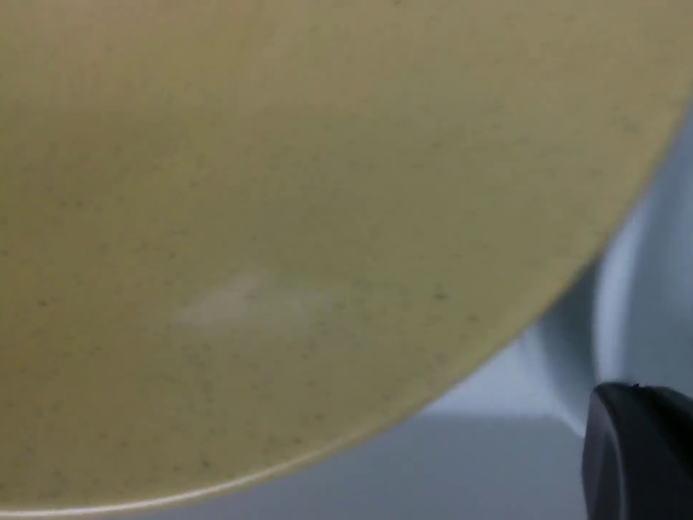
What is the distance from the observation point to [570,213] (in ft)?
0.34

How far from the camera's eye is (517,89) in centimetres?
11.2

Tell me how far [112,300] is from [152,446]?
0.118 feet

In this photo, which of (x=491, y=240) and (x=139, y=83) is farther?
(x=139, y=83)

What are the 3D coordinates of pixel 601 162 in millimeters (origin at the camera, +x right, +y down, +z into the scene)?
(41, -16, 102)

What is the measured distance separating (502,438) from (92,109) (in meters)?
0.16

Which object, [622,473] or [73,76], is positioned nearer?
[622,473]

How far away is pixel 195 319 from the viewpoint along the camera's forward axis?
0.13 m

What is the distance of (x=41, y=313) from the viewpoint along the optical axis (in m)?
0.14

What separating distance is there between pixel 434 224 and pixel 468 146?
0.01 metres

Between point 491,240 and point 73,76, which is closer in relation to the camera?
point 491,240

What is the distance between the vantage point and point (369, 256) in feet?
0.41

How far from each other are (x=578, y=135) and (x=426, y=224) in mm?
31

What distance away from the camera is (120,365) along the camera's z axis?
0.13 metres

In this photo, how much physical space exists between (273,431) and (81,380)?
0.135ft

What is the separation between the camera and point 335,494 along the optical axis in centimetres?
22.6

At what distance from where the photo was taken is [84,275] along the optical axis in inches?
5.65

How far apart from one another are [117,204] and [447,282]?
0.258 ft

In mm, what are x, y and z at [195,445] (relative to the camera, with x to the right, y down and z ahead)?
(-26, 33, 116)

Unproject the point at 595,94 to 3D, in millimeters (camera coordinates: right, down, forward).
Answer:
(40, -27, 103)

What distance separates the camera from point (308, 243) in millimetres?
132

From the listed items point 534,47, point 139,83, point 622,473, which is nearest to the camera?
point 622,473

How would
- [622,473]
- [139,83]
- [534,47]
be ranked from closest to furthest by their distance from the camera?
1. [622,473]
2. [534,47]
3. [139,83]
